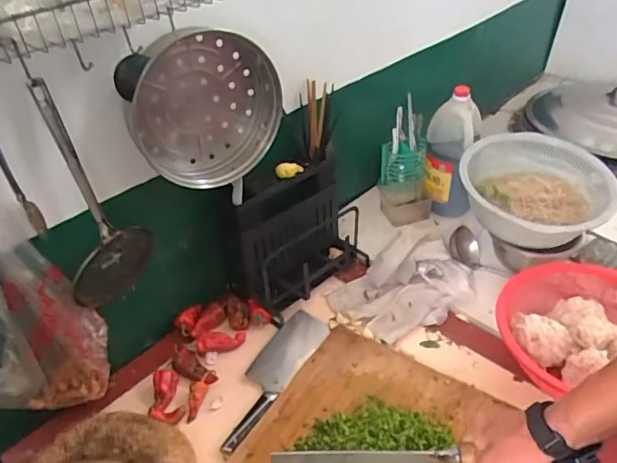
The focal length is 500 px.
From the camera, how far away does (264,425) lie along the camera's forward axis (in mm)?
798

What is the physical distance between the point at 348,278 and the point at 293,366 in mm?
244

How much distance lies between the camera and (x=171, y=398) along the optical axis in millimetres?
853

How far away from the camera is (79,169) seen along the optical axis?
0.693 m

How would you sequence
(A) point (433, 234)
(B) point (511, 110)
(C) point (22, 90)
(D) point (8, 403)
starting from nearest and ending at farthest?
1. (C) point (22, 90)
2. (D) point (8, 403)
3. (A) point (433, 234)
4. (B) point (511, 110)

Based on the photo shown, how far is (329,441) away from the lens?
723 millimetres

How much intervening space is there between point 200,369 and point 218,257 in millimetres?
210

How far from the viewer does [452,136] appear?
1105mm

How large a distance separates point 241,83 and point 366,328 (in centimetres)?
49.0

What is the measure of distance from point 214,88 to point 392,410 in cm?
58.1

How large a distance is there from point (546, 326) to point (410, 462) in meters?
0.378

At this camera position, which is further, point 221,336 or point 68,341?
point 221,336

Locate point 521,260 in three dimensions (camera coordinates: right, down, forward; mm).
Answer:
(451, 61, 1072)

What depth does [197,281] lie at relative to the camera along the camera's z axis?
993 millimetres

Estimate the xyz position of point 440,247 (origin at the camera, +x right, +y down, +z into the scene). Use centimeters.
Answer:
(26.7, 3.3, 102.2)

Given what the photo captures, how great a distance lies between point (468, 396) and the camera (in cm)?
80.9

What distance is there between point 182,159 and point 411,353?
52.4cm

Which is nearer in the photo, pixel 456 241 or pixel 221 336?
pixel 221 336

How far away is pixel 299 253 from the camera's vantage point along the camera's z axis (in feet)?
3.529

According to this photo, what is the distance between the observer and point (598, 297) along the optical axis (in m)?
0.941

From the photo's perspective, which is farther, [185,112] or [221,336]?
[221,336]

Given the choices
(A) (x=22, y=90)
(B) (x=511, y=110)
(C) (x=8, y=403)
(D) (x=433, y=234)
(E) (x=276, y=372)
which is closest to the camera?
(A) (x=22, y=90)

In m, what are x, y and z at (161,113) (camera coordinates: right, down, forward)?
(-0.225, -0.181, 0.768)
